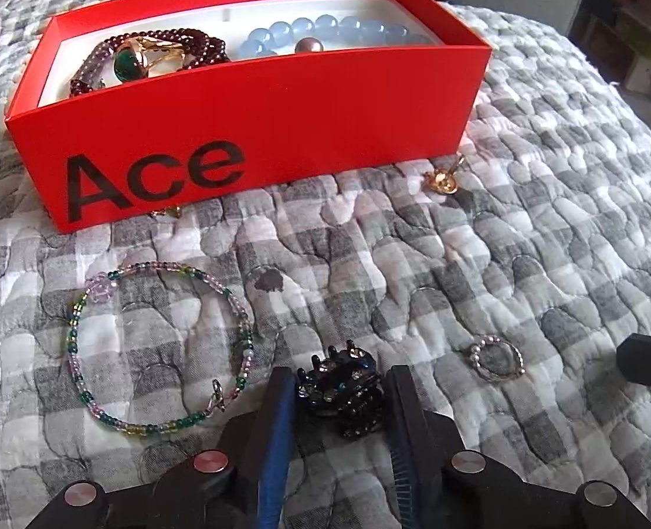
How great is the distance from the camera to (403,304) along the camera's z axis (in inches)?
5.63

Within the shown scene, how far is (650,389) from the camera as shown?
0.408 feet

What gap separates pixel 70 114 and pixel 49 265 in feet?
0.196

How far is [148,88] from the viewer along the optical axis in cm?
11.8

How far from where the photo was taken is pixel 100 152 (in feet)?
0.424

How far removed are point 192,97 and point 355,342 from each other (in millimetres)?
94

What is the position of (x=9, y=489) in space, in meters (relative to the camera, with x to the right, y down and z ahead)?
(-0.096, 0.068, 0.090)

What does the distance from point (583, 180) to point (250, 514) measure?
0.695 ft

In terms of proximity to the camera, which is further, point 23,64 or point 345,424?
point 23,64

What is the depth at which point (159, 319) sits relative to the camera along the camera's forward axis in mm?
133

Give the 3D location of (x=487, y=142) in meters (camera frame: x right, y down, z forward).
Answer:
(0.081, -0.061, 0.200)

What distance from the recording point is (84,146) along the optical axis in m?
0.125

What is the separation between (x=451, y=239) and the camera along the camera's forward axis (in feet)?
0.527

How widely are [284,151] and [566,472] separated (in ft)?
0.491

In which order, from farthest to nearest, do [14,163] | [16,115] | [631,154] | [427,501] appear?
[631,154], [14,163], [16,115], [427,501]

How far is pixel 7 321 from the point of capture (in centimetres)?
12.4

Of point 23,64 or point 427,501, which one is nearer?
point 427,501

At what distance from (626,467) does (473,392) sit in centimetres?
6.5

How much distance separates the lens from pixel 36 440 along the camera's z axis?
0.333 feet

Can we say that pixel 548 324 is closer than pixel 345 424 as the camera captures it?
No

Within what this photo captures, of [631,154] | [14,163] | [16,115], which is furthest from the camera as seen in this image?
[631,154]

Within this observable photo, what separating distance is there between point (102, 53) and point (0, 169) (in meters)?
0.082

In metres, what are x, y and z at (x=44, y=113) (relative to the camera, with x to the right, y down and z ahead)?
(-0.089, -0.047, 0.109)
